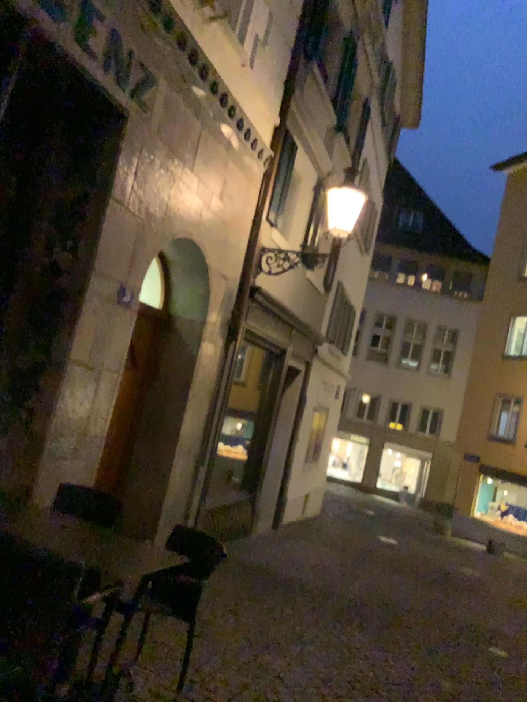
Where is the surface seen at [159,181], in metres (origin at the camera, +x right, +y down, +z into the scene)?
(-0.86, -1.36, 4.90)

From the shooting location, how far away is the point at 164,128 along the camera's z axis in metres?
4.82

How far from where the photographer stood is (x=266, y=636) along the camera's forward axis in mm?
4305

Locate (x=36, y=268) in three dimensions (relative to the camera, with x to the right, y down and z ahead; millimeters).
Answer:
(-1657, -546, 4285)

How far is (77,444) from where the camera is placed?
445 centimetres

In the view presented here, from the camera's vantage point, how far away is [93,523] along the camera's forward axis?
3.68 meters

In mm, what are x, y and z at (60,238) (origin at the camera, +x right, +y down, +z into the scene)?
(-1476, -766, 4285)

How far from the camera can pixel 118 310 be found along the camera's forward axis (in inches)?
183

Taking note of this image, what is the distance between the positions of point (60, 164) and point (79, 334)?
130 cm

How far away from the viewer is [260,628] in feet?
14.7

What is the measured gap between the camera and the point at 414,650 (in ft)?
14.7

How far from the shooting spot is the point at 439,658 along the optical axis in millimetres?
4387

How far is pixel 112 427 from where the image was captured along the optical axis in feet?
15.9

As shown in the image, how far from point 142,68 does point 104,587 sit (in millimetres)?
3619
